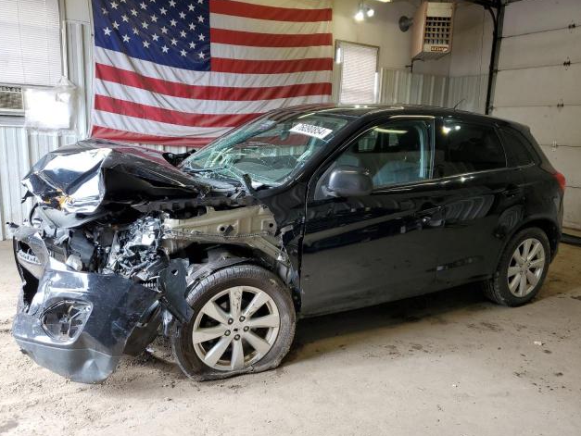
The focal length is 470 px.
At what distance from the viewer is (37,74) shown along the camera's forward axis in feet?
17.4

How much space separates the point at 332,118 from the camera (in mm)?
3175

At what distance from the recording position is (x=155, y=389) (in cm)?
258

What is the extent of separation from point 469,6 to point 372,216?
7872 mm

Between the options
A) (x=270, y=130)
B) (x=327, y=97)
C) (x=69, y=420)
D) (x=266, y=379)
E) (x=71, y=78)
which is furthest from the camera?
(x=327, y=97)

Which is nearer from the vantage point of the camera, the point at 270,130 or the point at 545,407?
the point at 545,407

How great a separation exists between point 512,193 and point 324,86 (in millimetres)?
4230

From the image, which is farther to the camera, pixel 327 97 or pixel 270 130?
pixel 327 97

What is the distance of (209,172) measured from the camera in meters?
3.12

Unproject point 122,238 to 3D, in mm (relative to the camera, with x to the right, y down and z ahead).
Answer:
(-896, 109, 2489)

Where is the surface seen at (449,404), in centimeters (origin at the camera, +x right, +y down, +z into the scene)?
(89, 104, 259)

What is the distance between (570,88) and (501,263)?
519 cm

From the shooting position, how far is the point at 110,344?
2.23 metres

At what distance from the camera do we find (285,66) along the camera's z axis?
683 cm

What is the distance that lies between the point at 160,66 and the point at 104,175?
13.1 feet

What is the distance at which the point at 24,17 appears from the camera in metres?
5.14

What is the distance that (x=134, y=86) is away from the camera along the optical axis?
5.74 m

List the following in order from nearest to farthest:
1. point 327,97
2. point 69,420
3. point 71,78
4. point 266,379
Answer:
point 69,420, point 266,379, point 71,78, point 327,97

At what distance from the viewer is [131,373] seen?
272 centimetres

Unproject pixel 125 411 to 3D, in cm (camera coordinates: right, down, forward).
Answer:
(-85, 99, 239)

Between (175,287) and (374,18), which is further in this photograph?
(374,18)

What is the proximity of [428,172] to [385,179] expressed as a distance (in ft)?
1.24

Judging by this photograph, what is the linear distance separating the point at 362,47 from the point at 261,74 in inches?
91.1
